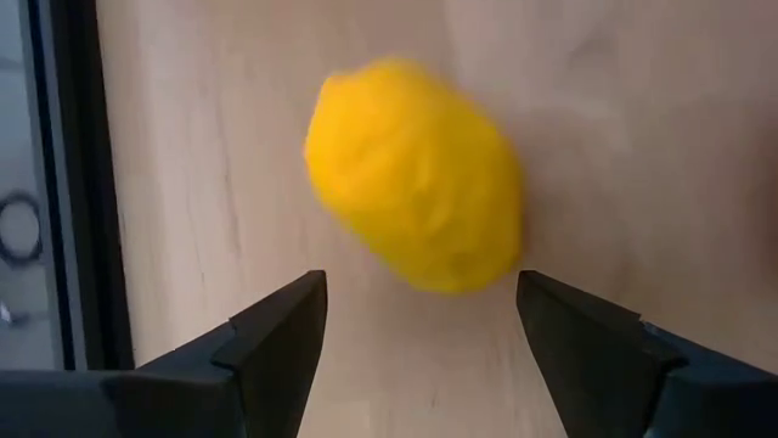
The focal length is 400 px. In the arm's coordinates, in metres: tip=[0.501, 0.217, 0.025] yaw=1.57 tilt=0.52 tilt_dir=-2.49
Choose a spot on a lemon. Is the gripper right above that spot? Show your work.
Lemon: pixel (413, 177)
Going straight down, the gripper lands at: (443, 285)
Error right in the picture ≈ 0.003 m
Error up in the picture ≈ 0.027 m
Picture right, in the arm's axes = (cos(yaw), sin(yaw)) = (cos(1.57), sin(1.57)) = (0.001, 1.000)
Picture up, in the arm's axes = (-sin(yaw), cos(yaw)) = (-1.000, 0.001)
Move = error right · picture right + error up · picture up = 0.003 · (0.001, 1.000) + 0.027 · (-1.000, 0.001) = (-0.027, 0.003) m
Target = tip + move = (0.501, 0.217) + (-0.027, 0.003) = (0.474, 0.220) m
Distance to move = √((-0.027)² + 0.003²) = 0.027 m
Lined up (within 0.02 m)? 0.027 ≥ 0.02, so no
